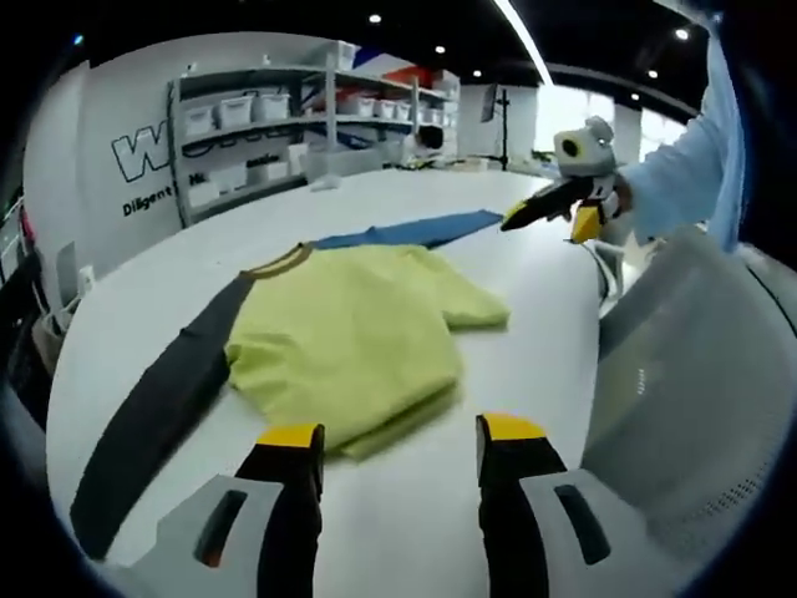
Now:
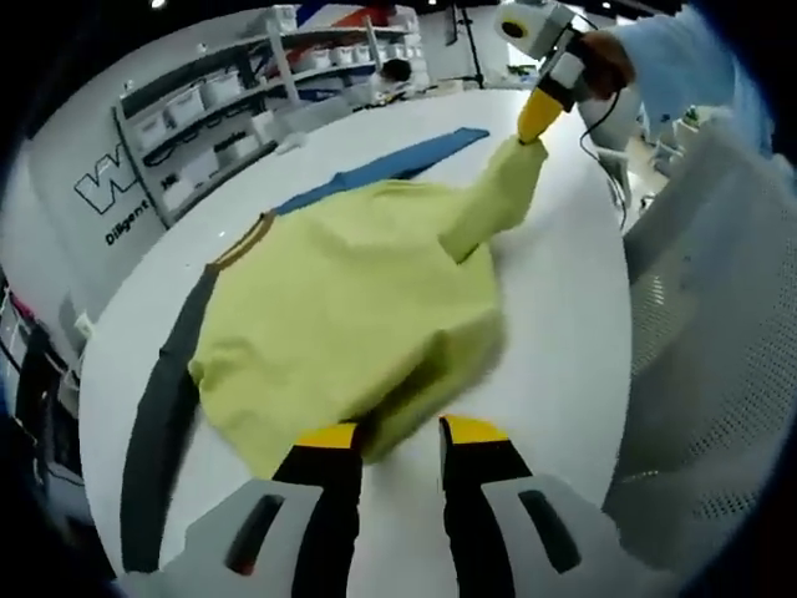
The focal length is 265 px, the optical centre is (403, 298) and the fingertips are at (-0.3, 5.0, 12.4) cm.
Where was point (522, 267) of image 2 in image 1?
[515, 336]
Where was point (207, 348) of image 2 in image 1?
[242, 338]
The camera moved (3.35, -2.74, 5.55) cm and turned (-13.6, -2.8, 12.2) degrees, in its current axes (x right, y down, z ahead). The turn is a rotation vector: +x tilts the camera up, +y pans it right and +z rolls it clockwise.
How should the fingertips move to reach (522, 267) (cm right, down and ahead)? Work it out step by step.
Match in image 1: (515, 336)
Lens distortion: too large to triangulate
Estimated depth ~ 18.7 cm
Right of the camera ~ 9.1 cm
Down from the camera ~ -2.4 cm
From the fingertips = (right, down, depth) - fingertips = (9.1, -2.4, 18.7) - (-0.3, 5.0, 12.4) = (9.4, -7.4, 6.3) cm
If I closed now, would that point be between the fingertips? no
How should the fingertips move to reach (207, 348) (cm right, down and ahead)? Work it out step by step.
Match in image 1: (242, 338)
Lens distortion: too large to triangulate
Estimated depth ~ 19.0 cm
Right of the camera ~ -17.9 cm
Down from the camera ~ 4.6 cm
From the fingertips = (right, down, depth) - fingertips = (-17.9, 4.6, 19.0) - (-0.3, 5.0, 12.4) = (-17.6, -0.4, 6.6) cm
If I closed now, would that point be between the fingertips? no
